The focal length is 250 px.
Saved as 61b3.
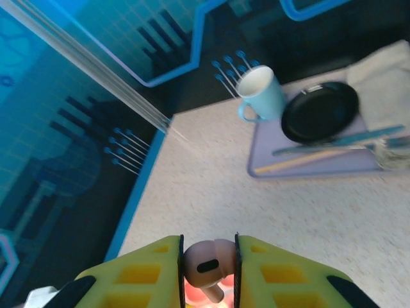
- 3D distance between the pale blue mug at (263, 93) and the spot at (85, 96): 528 mm
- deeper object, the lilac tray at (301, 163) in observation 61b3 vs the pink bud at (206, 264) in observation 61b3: the lilac tray
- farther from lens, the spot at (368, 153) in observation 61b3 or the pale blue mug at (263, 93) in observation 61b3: the pale blue mug at (263, 93) in observation 61b3
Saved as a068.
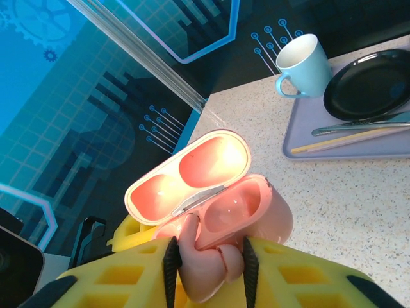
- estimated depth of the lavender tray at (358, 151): 398 mm
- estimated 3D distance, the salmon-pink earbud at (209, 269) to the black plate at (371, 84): 481 mm
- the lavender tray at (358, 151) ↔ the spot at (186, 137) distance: 551 mm
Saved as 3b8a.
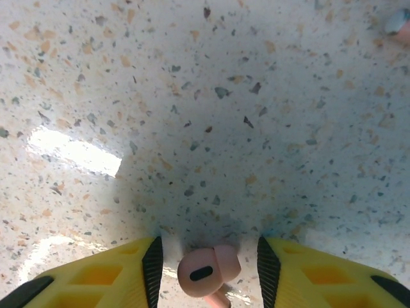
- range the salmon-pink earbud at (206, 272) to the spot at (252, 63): 68 mm
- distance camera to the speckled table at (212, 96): 73 mm
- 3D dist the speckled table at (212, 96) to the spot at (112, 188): 46 mm
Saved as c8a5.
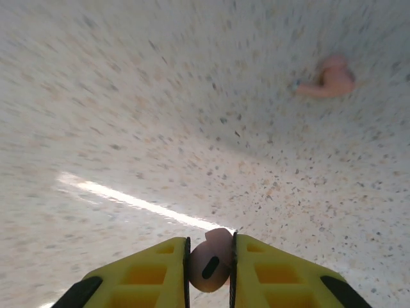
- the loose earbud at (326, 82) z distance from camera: 141 mm
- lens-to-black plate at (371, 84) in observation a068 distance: 432 mm
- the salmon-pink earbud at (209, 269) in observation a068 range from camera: 82 mm
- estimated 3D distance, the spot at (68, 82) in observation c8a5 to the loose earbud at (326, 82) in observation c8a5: 153 mm
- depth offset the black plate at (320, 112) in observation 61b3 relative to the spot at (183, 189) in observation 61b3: -163 mm
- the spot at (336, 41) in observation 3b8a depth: 67 mm
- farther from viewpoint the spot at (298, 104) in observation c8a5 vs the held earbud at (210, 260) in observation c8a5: the spot at (298, 104) in observation c8a5
